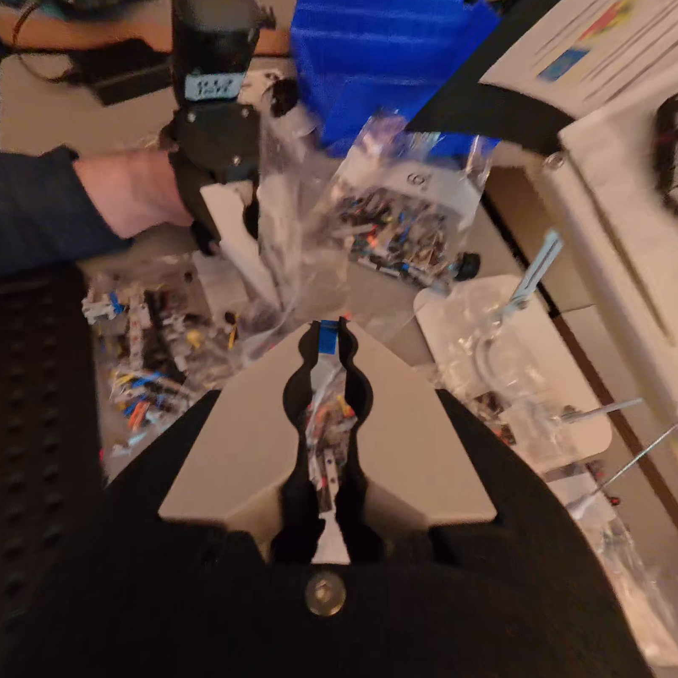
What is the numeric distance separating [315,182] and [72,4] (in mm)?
362

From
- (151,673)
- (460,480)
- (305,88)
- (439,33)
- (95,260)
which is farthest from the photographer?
(439,33)

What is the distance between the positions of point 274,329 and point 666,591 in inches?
16.85

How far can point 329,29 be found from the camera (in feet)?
1.709

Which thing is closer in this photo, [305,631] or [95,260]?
[305,631]

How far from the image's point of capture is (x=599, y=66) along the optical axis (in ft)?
0.912

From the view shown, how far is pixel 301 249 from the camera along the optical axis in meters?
0.242

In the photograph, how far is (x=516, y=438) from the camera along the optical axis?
0.337 m

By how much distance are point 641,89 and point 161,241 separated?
0.418m

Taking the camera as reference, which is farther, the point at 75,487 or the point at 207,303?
the point at 207,303

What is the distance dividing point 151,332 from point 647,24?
0.464m

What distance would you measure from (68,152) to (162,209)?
82 mm

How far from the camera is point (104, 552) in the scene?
5.4 cm

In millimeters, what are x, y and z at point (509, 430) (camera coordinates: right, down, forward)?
(169, 93, 339)

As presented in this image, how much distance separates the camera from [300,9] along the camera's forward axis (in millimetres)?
491

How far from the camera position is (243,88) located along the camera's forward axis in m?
0.512

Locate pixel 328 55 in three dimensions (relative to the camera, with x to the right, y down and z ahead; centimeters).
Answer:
(-1.7, -43.0, 54.4)

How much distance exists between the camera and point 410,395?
0.305ft

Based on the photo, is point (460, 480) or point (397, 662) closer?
point (397, 662)

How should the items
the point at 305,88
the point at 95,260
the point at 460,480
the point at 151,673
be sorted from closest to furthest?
the point at 151,673 → the point at 460,480 → the point at 95,260 → the point at 305,88

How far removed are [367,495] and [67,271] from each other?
37.7cm

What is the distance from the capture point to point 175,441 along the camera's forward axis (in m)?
0.076

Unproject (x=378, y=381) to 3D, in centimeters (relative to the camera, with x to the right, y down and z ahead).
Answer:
(1.1, 1.3, 9.8)
